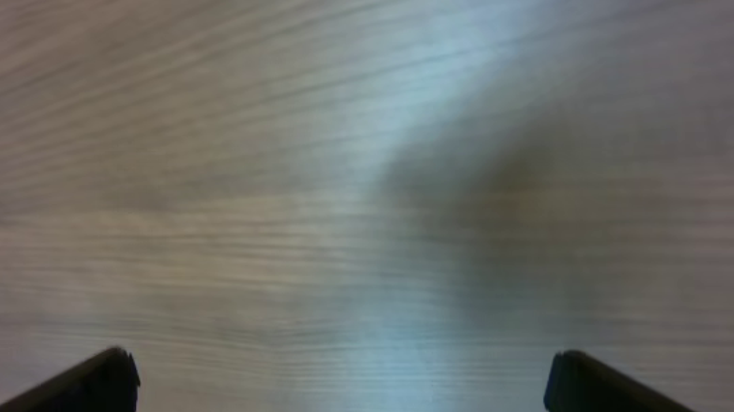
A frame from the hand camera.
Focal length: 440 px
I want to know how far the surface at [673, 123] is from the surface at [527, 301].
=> around 98 millimetres
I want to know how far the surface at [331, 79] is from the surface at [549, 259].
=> around 134 millimetres
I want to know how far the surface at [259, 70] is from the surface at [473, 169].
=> around 116 millimetres
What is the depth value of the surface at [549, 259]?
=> around 211 millimetres
